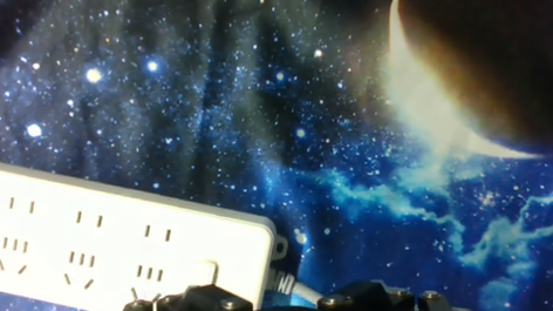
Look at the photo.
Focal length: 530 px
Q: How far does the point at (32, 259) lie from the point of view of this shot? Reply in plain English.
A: The depth is 0.320m.
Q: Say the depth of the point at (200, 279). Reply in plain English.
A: About 0.312m.
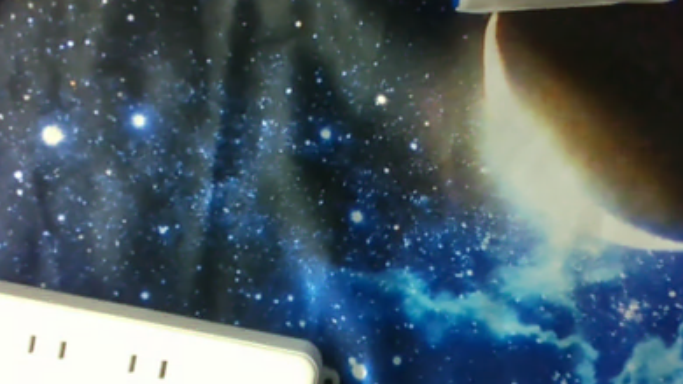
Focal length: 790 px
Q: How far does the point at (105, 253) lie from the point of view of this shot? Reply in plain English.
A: The depth is 0.342m.
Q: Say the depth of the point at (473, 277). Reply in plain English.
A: About 0.334m.
